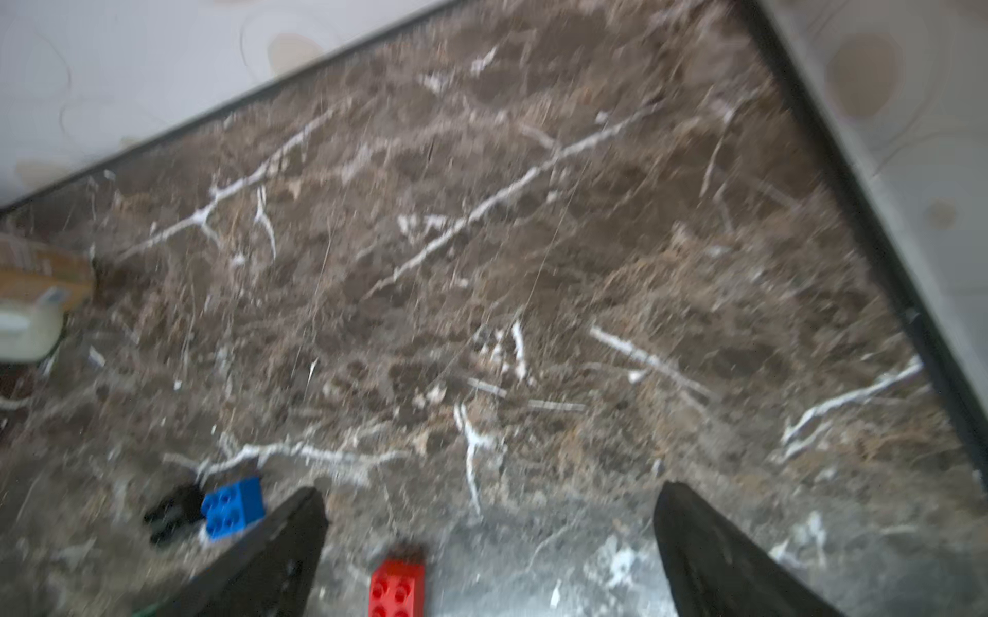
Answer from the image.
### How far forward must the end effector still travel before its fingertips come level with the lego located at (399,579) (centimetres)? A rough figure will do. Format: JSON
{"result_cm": 7}

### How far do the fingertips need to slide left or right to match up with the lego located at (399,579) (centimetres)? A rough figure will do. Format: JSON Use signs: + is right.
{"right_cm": -6}

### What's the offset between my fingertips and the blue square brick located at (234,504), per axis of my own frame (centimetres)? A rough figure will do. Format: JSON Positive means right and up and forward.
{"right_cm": -20, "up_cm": -15, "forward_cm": 11}

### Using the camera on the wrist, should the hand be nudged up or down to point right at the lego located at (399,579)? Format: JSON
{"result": "down"}

